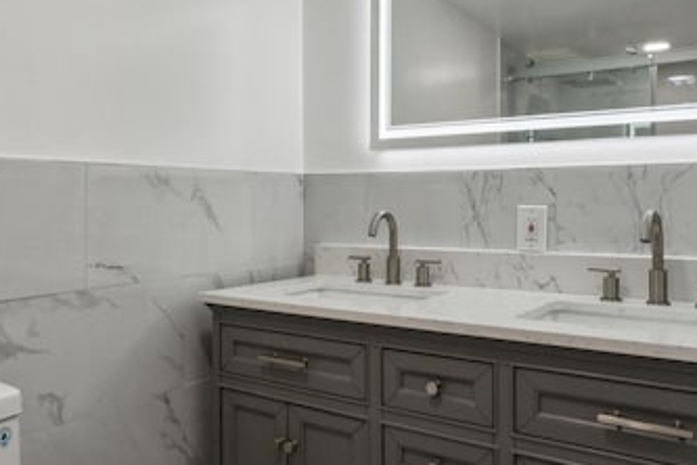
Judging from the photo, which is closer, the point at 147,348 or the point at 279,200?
the point at 147,348

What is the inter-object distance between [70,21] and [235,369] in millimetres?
1033

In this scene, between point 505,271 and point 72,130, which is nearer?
point 72,130

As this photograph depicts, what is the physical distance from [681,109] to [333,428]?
1.25 metres

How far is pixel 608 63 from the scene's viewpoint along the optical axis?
1884 millimetres

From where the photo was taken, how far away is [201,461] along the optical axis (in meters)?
2.05

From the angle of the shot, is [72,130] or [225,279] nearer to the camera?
[72,130]

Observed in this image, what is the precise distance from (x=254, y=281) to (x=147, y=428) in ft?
1.94

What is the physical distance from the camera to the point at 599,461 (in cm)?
132

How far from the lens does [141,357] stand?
1.84 m

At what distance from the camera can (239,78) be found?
7.16 feet

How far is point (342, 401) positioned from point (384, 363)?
0.54 ft

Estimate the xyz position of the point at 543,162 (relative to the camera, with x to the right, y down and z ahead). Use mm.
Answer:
(586, -216, 1998)

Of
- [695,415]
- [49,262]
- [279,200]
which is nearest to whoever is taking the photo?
[695,415]

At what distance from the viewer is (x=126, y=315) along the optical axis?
1789 millimetres

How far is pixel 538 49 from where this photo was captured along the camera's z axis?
1993 mm

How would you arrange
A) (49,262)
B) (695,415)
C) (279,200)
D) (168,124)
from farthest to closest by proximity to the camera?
1. (279,200)
2. (168,124)
3. (49,262)
4. (695,415)

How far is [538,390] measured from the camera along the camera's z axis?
1380 mm

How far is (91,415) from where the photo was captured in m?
1.71

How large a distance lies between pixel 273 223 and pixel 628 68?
1.23m

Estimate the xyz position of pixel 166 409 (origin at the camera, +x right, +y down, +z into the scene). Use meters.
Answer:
(-0.53, 0.51, 1.92)

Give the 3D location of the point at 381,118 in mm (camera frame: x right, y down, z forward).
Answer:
(115, -404, 2285)

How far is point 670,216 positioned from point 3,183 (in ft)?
5.53
